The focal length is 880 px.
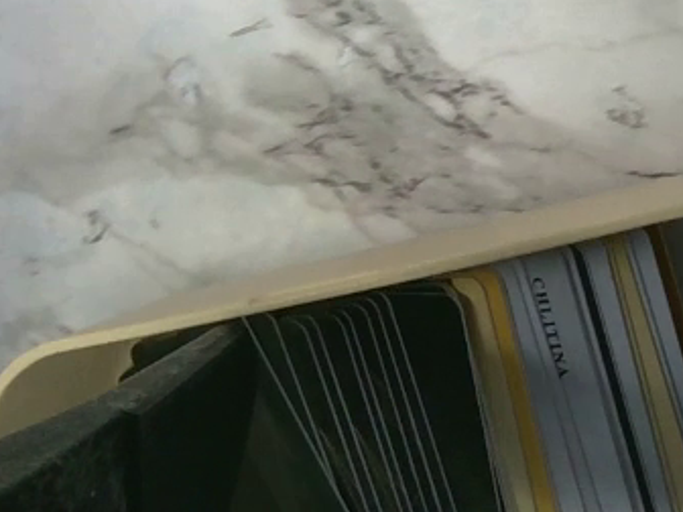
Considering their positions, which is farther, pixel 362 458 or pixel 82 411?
pixel 362 458

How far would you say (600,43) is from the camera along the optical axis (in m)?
0.153

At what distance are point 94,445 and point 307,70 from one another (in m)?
0.105

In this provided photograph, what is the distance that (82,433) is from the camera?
0.335ft

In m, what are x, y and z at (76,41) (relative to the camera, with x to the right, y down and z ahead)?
(-0.059, -0.049, 0.214)

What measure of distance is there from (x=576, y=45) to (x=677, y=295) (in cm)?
5.1

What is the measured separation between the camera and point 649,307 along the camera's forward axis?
0.134 m

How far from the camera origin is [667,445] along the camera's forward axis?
5.40 inches

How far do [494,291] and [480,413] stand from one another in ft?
0.069

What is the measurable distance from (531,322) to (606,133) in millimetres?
41

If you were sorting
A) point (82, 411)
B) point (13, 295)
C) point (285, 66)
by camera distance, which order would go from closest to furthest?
point (82, 411) < point (285, 66) < point (13, 295)

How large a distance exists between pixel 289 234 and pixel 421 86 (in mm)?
46

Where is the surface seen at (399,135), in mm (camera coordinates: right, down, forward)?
(12, -24, 178)

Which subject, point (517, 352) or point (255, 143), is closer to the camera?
point (517, 352)

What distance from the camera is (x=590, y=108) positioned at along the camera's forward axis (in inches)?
6.17

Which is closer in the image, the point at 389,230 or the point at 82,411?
the point at 82,411

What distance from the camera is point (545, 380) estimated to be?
14.2 cm

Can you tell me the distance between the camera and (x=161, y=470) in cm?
11.4

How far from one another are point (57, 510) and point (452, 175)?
104mm

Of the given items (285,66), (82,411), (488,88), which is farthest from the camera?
(285,66)

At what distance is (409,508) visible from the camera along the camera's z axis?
15.5 centimetres

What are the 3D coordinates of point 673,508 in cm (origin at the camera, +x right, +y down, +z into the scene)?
(5.4, 4.2, 13.9)

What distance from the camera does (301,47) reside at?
0.185m
